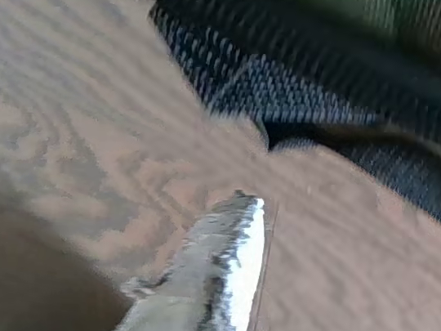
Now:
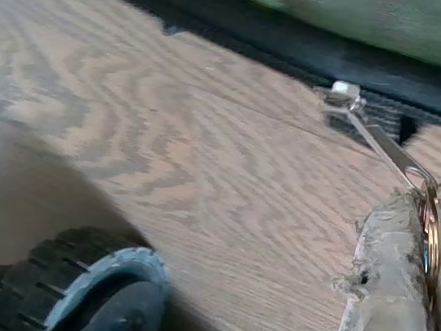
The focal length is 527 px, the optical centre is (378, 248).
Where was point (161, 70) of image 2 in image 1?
[244, 184]
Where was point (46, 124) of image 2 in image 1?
[74, 223]
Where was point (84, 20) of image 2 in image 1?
[155, 120]
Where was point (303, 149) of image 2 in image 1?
[411, 285]
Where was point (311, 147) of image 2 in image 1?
[422, 284]
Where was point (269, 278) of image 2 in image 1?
out of view
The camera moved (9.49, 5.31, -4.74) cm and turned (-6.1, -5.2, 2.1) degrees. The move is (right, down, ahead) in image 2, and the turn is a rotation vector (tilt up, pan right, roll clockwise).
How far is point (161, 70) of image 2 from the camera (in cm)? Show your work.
In image 1: (244, 184)
Lens distortion: small
Without the rotation = (244, 184) rotated by (6.1, 5.2, -2.1) degrees = (289, 132)
Parallax in x = 289 - 161 = 128 px
Pixels from centre = 289 - 378 = -89 px
Depth = (focal length · move right - pixels from centre · move ahead) / parallax = (527 · 9.49 - (-89) · (-4.74)) / 128 = (5001.23 - 421.86) / 128 = 4579.37 / 128 = 35.8 cm
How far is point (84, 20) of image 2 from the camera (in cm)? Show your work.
In image 1: (155, 120)
Lens distortion: small
Without the rotation = (155, 120) rotated by (6.1, 5.2, -2.1) degrees = (198, 72)
Parallax in x = 198 - 84 = 114 px
Pixels from centre = 198 - 378 = -180 px
Depth = (focal length · move right - pixels from centre · move ahead) / parallax = (527 · 9.49 - (-180) · (-4.74)) / 114 = (5001.23 - 853.2) / 114 = 4148.03 / 114 = 36.4 cm
